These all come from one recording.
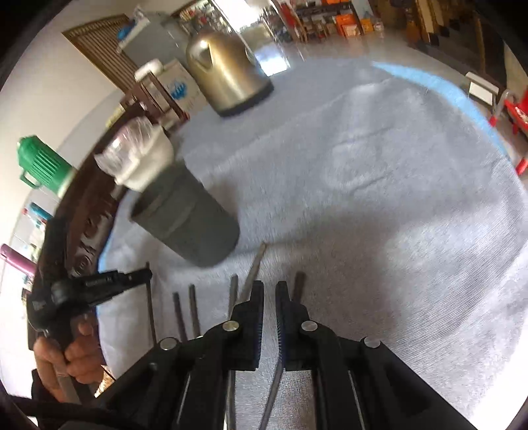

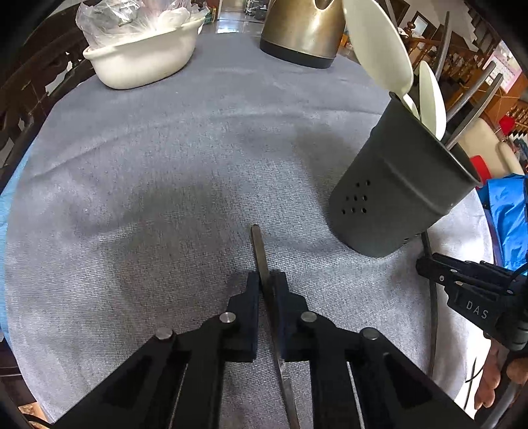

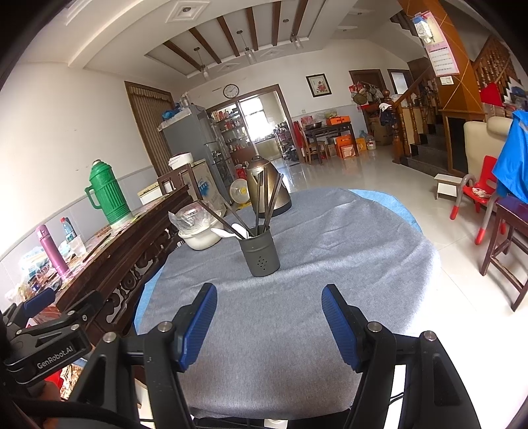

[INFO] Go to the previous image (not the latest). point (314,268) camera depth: 135 mm
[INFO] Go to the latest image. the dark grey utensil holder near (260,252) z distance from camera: 449 mm
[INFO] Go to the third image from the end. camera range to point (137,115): 628 mm
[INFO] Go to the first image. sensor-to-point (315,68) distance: 366 mm
